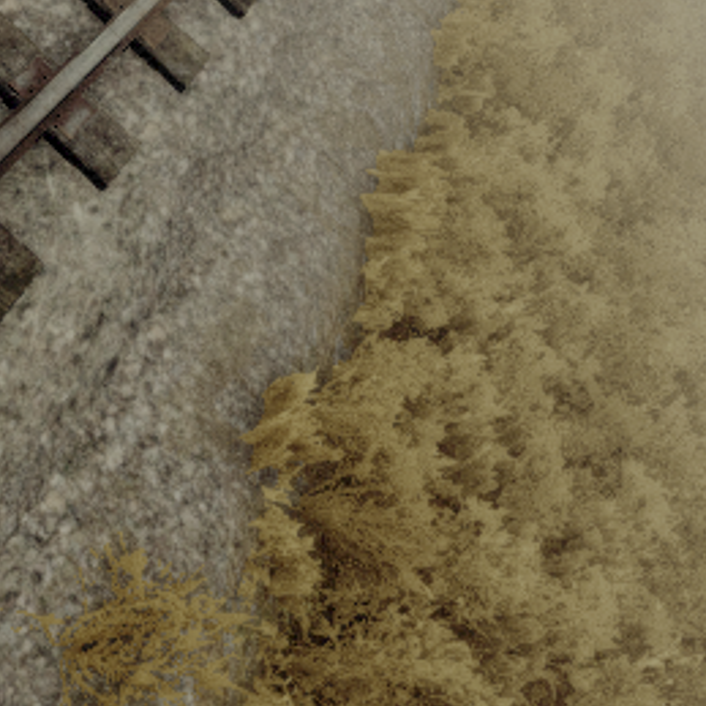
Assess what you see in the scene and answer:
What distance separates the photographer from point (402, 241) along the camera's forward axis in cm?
588

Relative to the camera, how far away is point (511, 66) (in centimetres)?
827

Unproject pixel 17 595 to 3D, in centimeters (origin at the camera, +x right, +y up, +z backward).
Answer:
(-125, -88, -325)

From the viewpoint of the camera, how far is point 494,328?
6.59 m

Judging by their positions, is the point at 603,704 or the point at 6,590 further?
the point at 603,704

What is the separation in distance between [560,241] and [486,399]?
2.33 meters

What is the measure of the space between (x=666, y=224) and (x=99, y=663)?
8.18 metres

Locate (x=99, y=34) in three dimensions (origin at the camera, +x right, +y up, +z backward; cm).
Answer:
(-135, 170, -430)

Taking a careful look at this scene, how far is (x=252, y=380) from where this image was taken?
448cm

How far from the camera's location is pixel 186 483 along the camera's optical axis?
397 cm

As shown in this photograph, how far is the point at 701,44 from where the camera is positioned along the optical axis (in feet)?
44.9

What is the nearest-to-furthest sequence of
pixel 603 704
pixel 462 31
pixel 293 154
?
pixel 293 154 → pixel 603 704 → pixel 462 31

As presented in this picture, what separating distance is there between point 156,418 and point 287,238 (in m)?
1.57

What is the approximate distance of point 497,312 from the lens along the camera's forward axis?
22.6 feet

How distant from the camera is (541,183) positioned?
25.8 ft

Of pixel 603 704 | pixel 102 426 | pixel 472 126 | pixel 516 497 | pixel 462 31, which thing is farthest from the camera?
pixel 472 126

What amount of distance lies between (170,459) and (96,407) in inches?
16.4

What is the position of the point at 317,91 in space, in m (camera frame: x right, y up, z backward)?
(-0.26, 1.85, -5.95)

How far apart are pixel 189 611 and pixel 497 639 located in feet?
10.4

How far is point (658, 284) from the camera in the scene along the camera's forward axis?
27.6ft

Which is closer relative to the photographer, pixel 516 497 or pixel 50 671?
pixel 50 671

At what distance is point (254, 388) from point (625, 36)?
946 centimetres

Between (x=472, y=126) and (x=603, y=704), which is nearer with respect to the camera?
(x=603, y=704)
